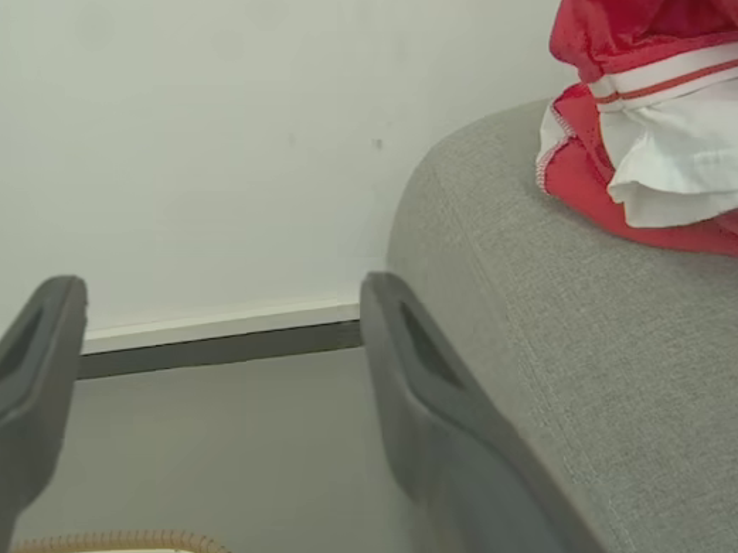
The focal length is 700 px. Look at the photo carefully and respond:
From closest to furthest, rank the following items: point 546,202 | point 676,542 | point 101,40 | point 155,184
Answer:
1. point 676,542
2. point 546,202
3. point 101,40
4. point 155,184

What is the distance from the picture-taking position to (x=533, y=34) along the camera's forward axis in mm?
651

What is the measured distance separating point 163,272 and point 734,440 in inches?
23.43

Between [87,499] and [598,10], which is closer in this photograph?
[598,10]

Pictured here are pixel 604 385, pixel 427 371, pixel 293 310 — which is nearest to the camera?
pixel 427 371

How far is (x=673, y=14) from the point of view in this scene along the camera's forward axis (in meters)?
0.343

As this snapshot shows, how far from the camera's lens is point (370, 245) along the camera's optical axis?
0.751m

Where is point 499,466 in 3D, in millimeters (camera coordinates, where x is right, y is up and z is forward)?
(14, -21, 79)

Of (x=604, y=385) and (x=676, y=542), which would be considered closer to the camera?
(x=676, y=542)

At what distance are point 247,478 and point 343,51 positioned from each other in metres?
0.431

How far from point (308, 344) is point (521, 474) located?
29.10 inches

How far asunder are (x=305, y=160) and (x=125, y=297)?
0.866 ft

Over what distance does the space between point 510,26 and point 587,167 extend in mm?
299

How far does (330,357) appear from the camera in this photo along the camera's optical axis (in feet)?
2.690

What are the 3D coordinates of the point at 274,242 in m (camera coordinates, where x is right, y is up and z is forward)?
(-0.104, 0.037, 0.736)

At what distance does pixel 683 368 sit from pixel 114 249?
58.7 centimetres

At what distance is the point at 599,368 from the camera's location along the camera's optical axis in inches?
12.49

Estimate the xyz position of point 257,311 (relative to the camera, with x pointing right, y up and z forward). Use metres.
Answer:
(-0.130, -0.041, 0.781)

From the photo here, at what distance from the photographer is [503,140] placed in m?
0.490

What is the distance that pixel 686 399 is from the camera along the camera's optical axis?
11.40 inches

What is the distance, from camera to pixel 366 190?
71.6 centimetres

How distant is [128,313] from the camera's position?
0.765m

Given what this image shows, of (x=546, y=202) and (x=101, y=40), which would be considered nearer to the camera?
(x=546, y=202)
